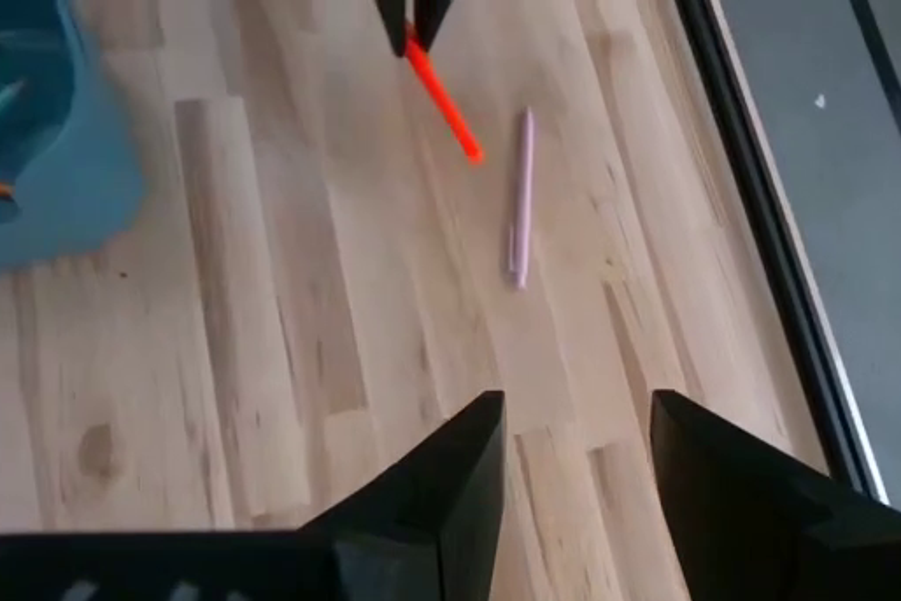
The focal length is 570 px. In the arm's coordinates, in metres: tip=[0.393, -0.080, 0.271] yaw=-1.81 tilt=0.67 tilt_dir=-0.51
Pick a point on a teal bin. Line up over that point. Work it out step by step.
Teal bin: at (48, 148)
Where the gripper would land: (456, 459)
Error right in the picture ≈ -0.199 m
Error up in the picture ≈ 0.128 m
Picture right, in the arm's axes = (cos(yaw), sin(yaw)) = (cos(-1.81), sin(-1.81)) = (-0.237, -0.972)
Picture up, in the arm's axes = (-sin(yaw), cos(yaw)) = (0.972, -0.237)
Move = error right * picture right + error up * picture up = -0.199 * (-0.237, -0.972) + 0.128 * (0.972, -0.237) = (0.172, 0.163) m
New position = tip + move = (0.393, -0.080) + (0.172, 0.163) = (0.565, 0.083) m
Distance to move = sqrt(0.172^2 + 0.163^2) = 0.237 m
Lined up already (within 0.02 m)? 0.237 >= 0.02, so no
